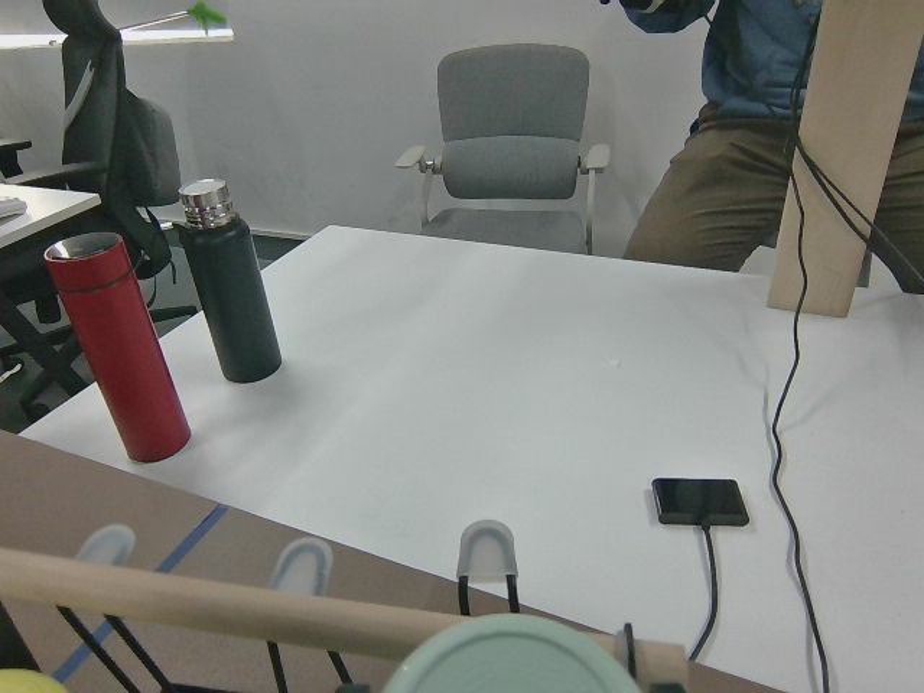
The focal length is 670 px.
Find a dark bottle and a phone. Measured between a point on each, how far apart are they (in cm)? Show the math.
Dark bottle: at (233, 289), depth ≈ 73.3 cm
Phone: at (700, 500), depth ≈ 57.8 cm
Gap in the image plane ≈ 49.6 cm
Depth gap = 73.3 - 57.8 = 15.5 cm
Straight-line distance = sqrt(gap in the image plane^2 + depth gap^2) = sqrt(49.6^2 + 15.5^2) = 52.0 cm
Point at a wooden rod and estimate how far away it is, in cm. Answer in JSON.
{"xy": [290, 614], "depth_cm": 20.4}
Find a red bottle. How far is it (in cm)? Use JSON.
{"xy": [117, 348], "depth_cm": 61.4}
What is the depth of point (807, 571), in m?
0.53
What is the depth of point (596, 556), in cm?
54.9
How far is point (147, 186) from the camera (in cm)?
206.4
